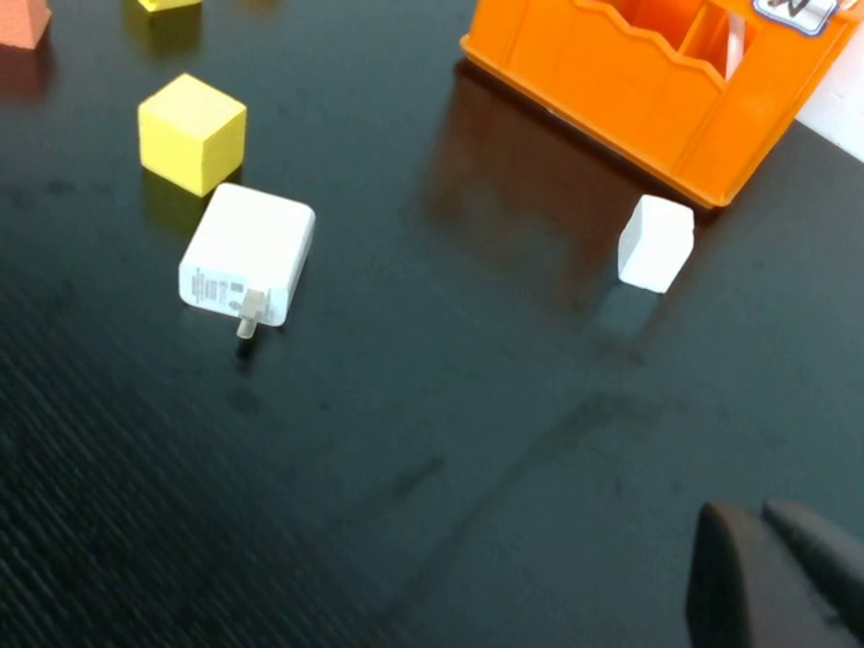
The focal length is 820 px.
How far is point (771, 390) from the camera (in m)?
0.396
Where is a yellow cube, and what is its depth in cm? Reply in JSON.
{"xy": [191, 122], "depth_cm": 37.1}
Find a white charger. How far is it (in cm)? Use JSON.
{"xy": [247, 250], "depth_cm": 34.1}
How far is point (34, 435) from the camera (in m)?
0.291
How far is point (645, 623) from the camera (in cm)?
30.2
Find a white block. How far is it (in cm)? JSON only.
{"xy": [655, 246], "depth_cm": 40.6}
